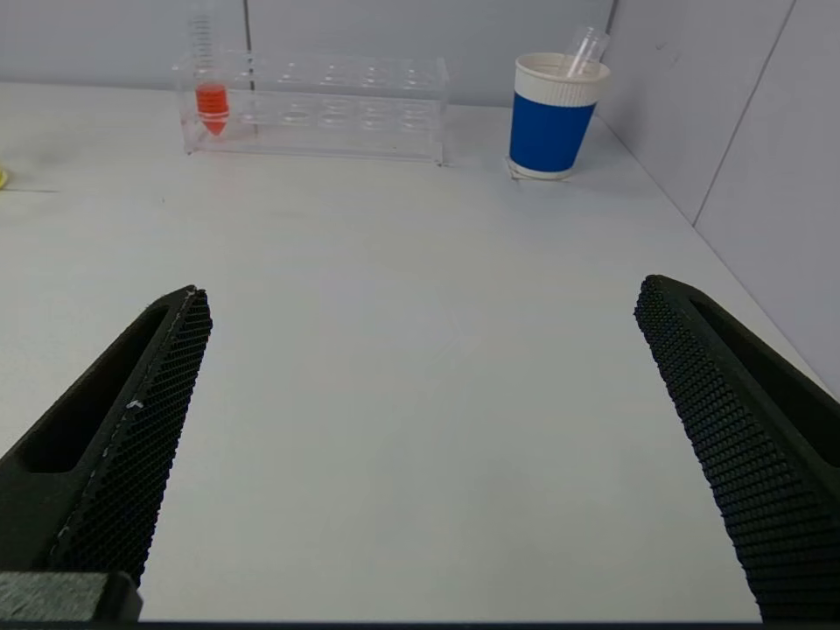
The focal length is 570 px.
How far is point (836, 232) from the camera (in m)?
0.315
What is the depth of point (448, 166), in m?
0.517
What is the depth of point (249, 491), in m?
0.245
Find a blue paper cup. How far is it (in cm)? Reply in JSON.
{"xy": [556, 99], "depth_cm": 45.5}
